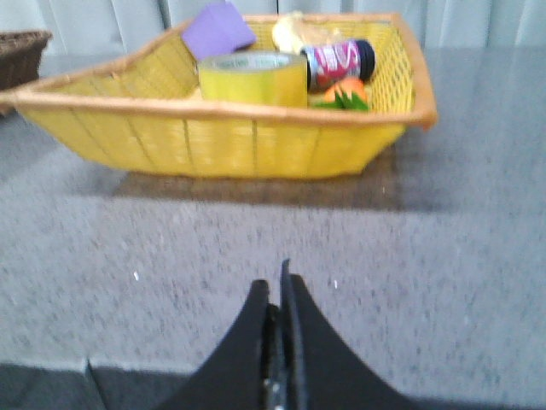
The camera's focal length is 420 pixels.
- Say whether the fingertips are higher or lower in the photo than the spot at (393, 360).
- higher
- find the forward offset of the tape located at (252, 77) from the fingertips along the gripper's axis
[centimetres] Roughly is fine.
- around 30 centimetres
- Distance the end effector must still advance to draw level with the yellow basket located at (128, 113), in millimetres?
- around 179 millimetres
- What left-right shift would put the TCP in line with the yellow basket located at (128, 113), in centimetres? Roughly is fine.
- 10 centimetres left
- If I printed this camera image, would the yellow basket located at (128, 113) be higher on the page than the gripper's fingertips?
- yes
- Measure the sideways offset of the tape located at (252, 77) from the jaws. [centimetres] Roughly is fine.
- 2 centimetres left
